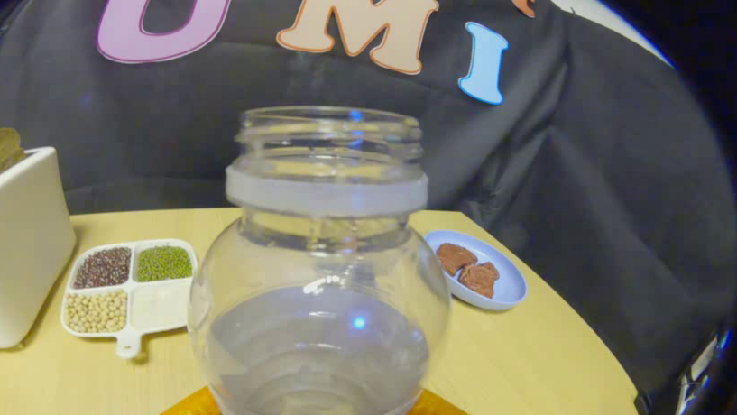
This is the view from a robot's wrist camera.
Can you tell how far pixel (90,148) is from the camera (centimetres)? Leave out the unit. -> 36.4
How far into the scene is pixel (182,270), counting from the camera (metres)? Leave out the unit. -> 0.241
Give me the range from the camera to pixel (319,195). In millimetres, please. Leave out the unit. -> 58
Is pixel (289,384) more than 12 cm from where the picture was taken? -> Nope
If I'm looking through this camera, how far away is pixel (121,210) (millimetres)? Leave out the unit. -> 447
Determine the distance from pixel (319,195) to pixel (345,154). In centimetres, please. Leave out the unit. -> 1.2
